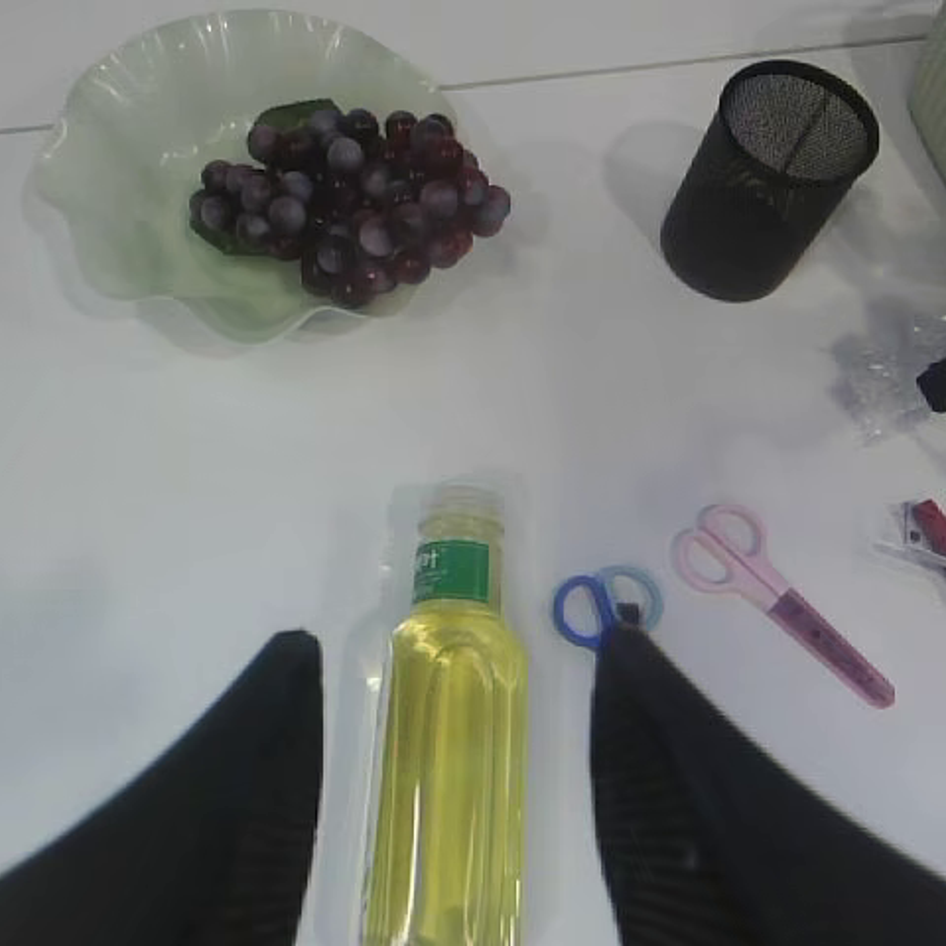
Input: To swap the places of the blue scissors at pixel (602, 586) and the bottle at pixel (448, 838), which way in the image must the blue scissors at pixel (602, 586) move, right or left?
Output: Left
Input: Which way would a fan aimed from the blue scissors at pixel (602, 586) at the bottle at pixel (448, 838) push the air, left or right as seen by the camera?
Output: Left
